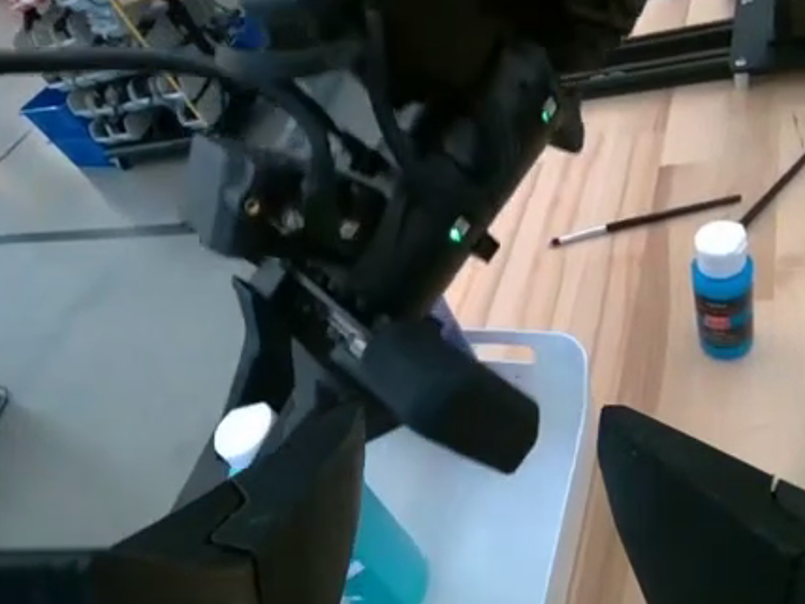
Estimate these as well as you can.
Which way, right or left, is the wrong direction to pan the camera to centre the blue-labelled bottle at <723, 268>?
Left.

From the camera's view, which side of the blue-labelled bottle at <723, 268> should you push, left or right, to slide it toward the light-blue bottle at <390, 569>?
Right.

